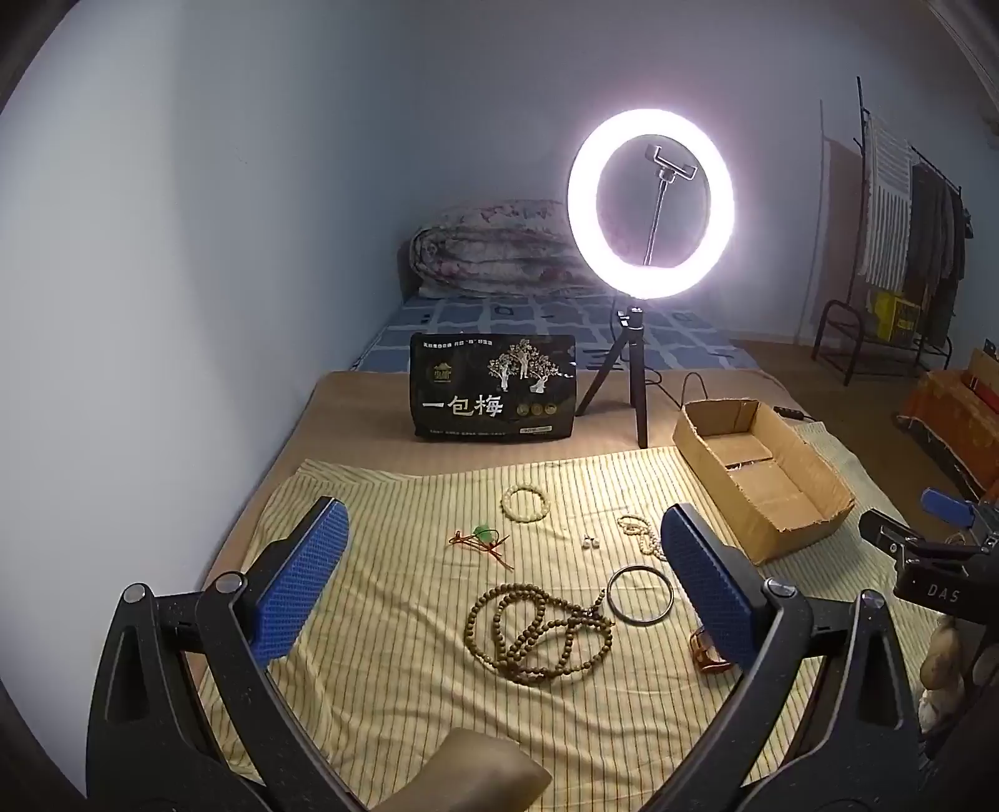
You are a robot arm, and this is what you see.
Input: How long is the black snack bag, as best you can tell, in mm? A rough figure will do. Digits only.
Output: 234
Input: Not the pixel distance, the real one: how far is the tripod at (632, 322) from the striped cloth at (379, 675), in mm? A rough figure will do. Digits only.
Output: 516
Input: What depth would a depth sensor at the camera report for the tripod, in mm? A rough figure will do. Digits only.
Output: 511
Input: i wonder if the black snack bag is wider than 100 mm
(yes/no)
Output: Yes.
